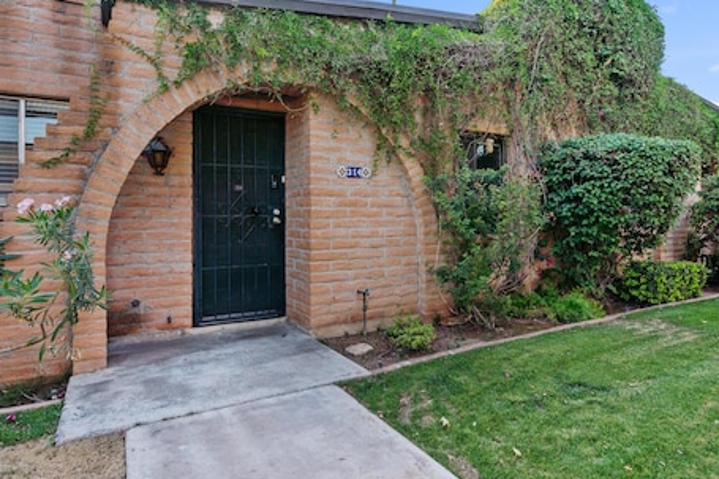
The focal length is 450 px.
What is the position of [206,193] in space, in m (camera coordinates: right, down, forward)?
(-1.88, -0.58, 5.66)

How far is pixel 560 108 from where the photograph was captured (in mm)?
6949

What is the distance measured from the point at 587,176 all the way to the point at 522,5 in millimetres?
2830

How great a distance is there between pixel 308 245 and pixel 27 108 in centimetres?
316

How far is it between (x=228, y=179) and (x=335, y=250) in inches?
66.0

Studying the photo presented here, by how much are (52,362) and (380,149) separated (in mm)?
4010

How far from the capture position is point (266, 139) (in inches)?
233

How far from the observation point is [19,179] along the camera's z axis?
419cm

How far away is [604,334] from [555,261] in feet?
6.21

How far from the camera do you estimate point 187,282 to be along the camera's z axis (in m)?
5.57

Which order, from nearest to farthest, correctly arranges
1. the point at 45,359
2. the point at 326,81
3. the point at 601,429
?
1. the point at 601,429
2. the point at 45,359
3. the point at 326,81

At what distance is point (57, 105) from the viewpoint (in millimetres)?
4756

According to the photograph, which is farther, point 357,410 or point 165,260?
point 165,260

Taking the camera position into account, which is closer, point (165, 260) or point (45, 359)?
point (45, 359)

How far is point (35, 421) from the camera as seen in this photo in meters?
3.58

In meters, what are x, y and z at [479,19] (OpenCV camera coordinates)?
(1.88, -3.43, 6.60)

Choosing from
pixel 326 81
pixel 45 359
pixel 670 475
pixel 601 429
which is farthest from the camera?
pixel 326 81

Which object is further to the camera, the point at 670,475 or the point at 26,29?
the point at 26,29

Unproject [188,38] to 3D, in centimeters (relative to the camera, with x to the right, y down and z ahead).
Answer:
(-177, -211, 467)

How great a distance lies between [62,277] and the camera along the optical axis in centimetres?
389

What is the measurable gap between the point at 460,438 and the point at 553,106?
5.69 metres

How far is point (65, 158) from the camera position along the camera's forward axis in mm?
4318

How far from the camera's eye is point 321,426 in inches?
130
